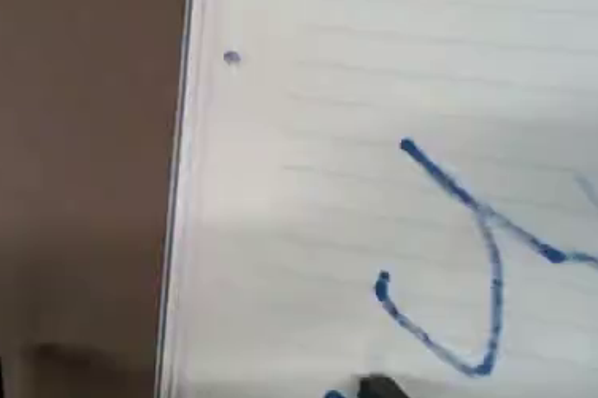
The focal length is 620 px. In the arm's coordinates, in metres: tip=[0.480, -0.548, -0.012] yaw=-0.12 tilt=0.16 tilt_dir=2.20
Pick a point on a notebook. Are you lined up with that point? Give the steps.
Notebook: at (448, 186)
Going straight down, the gripper lands at: (187, 369)
Error right in the picture ≈ 0.061 m
Error up in the picture ≈ 0.047 m
Picture right, in the arm's axes = (cos(yaw), sin(yaw)) = (cos(-0.12), sin(-0.12)) = (0.993, -0.120)
Picture up, in the arm's axes = (-sin(yaw), cos(yaw)) = (0.120, 0.993)
Move = error right * picture right + error up * picture up = 0.061 * (0.993, -0.120) + 0.047 * (0.120, 0.993) = (0.066, 0.039) m
New position = tip + move = (0.480, -0.548) + (0.066, 0.039) = (0.546, -0.509) m
Length of the move = sqrt(0.066^2 + 0.039^2) = 0.077 m
Lined up (within 0.02 m)? 0.077 >= 0.02, so no
